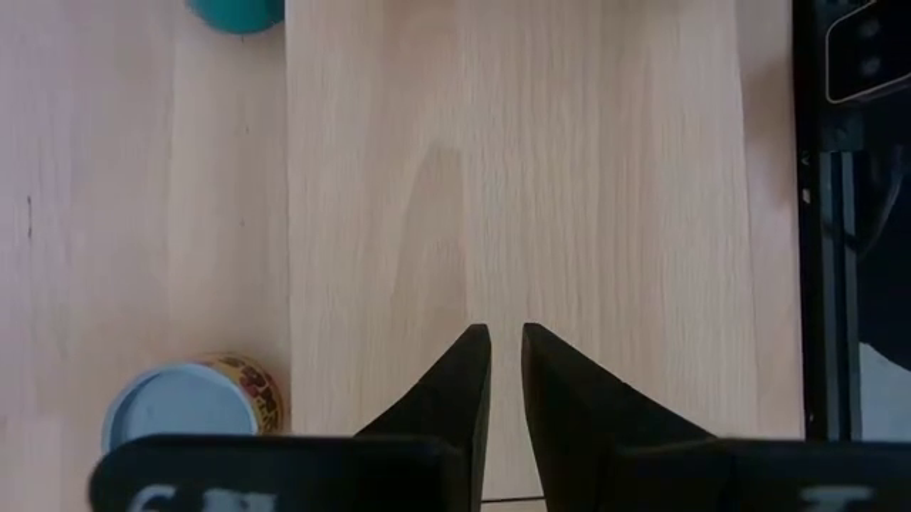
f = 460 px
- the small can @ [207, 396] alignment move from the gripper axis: 120 millimeters left; 67 millimeters down
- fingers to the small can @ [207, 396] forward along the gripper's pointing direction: 70 millimeters
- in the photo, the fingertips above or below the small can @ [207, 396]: above
